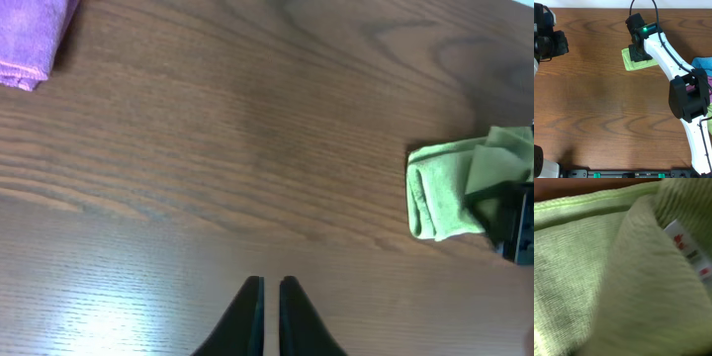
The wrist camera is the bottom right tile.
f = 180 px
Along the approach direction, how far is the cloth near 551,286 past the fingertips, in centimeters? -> Approximately 1.4 centimeters.
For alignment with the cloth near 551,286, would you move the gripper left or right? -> My answer: left.
